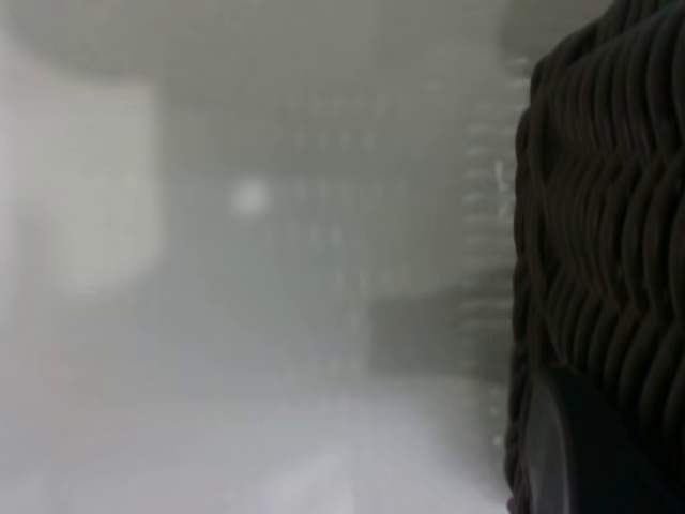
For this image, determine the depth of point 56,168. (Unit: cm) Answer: 14.9
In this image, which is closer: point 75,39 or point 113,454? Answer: point 75,39
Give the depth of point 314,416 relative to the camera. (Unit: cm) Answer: 17.2
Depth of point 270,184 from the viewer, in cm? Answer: 15.6
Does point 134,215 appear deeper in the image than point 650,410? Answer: Yes
